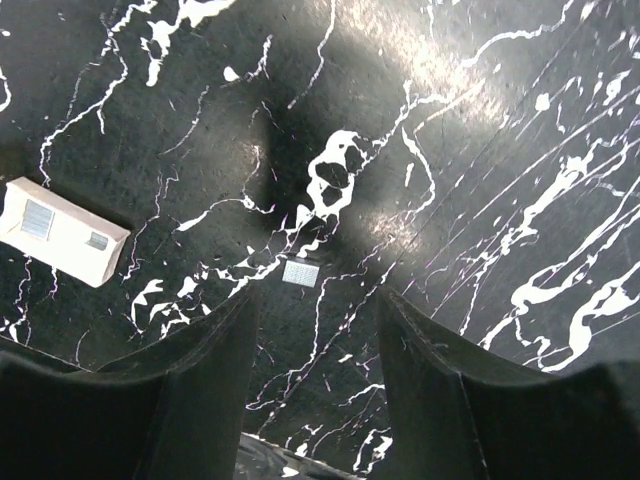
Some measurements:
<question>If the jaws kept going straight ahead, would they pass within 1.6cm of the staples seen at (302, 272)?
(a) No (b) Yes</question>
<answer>a</answer>
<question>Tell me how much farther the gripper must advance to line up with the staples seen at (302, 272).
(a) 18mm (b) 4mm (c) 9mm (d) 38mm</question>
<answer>d</answer>
